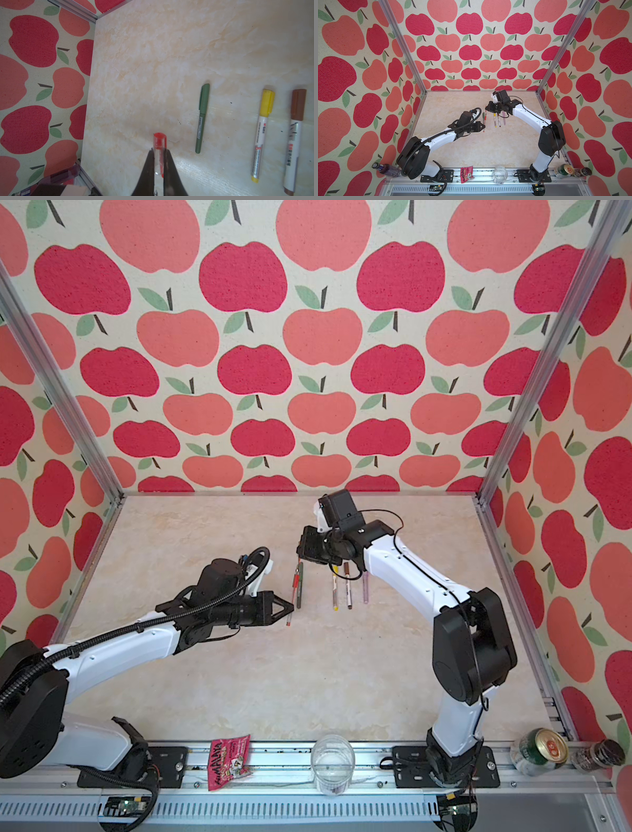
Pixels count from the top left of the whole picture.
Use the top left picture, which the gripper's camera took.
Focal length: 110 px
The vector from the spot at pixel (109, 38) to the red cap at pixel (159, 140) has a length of 0.513 m.
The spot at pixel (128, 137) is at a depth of 0.369 m.
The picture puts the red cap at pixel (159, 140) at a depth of 0.087 m.
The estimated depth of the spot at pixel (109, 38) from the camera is 0.475 m.
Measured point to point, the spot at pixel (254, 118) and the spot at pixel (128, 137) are 0.336 m apart.
